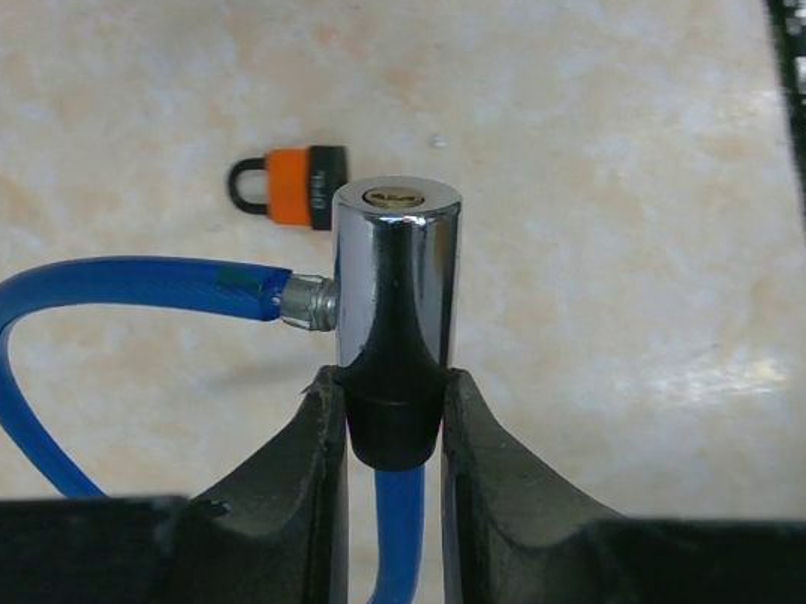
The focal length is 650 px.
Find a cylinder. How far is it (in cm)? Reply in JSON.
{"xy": [396, 209], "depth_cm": 11.7}
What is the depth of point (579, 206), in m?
0.34
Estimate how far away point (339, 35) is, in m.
0.35
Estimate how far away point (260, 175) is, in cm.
37.7
